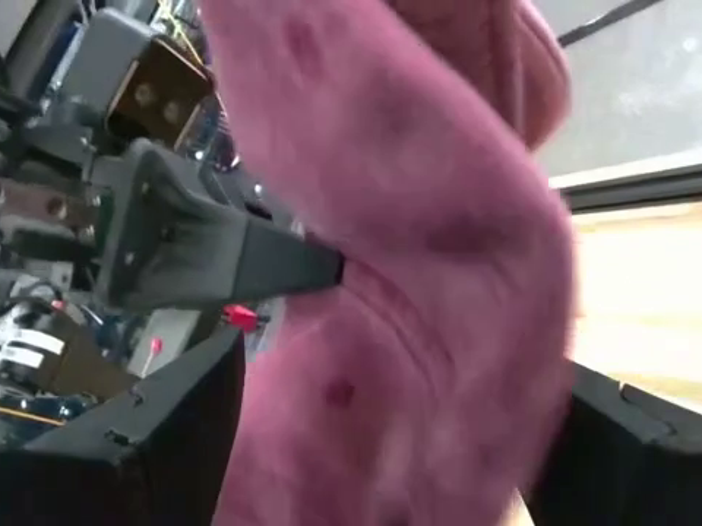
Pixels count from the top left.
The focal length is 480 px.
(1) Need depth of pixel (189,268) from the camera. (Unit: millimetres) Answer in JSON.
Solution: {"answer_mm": 165}
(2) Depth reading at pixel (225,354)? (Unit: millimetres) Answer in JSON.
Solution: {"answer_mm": 86}
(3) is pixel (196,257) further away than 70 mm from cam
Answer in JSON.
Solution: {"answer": true}
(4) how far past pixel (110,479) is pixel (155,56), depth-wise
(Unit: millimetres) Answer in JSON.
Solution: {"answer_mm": 147}
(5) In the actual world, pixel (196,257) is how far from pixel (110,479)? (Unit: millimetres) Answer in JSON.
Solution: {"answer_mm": 123}
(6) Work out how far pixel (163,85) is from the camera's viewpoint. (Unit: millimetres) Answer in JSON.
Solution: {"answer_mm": 205}
